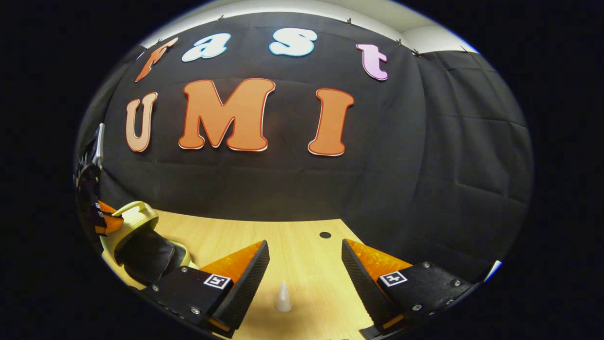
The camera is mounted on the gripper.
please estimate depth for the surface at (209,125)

19.1 in

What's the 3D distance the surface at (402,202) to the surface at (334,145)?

20.6 in

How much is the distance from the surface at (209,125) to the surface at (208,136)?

1.8 in

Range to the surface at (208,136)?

19.6 in

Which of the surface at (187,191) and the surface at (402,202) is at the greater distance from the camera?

the surface at (402,202)

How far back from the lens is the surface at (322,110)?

22.7 in

